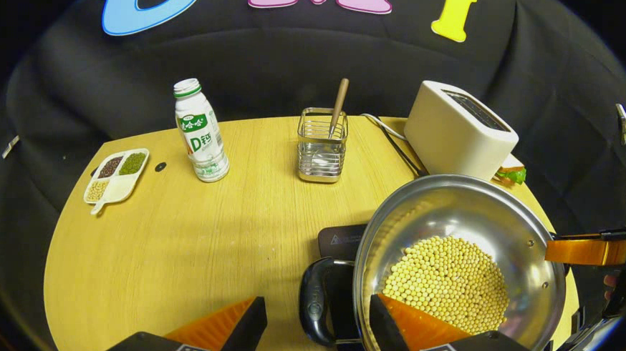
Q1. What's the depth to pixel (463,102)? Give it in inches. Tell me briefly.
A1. Approximately 14.0 inches.

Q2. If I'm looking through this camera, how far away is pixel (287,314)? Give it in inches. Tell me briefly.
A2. Maybe 8.7 inches.

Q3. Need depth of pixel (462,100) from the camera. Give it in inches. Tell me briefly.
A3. Maybe 14.5 inches.

